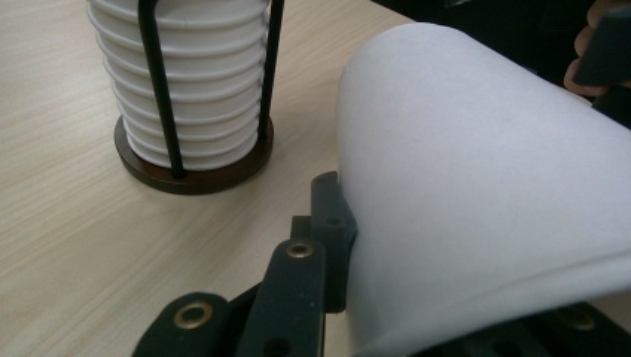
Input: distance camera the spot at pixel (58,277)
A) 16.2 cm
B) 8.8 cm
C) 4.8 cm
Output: A
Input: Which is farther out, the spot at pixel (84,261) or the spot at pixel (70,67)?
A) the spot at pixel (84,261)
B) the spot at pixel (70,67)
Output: B
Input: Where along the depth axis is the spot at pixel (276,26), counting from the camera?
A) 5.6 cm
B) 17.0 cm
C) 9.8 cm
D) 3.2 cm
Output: B
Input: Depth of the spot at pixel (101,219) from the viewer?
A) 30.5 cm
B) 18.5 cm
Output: B
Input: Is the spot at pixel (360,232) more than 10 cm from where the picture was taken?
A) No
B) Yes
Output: A
